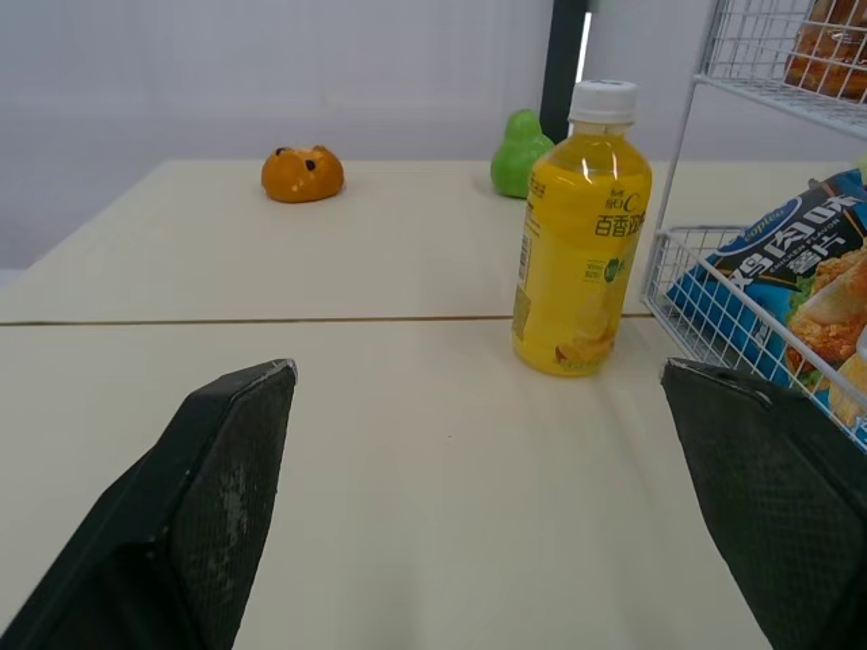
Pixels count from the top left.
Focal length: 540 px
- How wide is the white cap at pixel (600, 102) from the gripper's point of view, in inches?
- 0.8 inches
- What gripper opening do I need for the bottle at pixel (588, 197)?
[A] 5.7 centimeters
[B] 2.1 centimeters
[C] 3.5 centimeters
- A
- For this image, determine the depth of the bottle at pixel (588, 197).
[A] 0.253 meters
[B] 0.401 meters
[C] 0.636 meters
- A
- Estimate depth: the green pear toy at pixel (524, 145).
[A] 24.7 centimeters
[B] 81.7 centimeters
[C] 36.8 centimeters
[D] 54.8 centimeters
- D
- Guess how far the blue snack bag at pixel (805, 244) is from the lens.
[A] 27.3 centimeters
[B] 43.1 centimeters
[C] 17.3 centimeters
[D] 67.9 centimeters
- A
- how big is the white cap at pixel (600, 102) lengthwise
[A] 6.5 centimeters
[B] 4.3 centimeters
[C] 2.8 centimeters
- C
